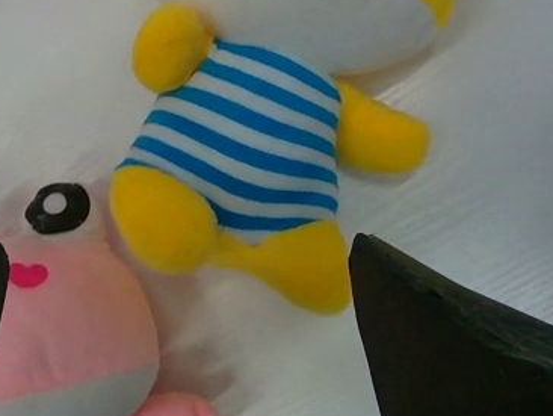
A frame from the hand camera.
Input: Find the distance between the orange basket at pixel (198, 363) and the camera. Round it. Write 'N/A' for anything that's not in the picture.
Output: N/A
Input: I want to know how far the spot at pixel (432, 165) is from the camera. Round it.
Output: Approximately 27 cm.
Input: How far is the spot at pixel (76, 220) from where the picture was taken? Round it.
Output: Approximately 24 cm.
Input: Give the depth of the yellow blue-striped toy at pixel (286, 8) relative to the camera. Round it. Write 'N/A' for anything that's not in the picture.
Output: Approximately 20 cm.
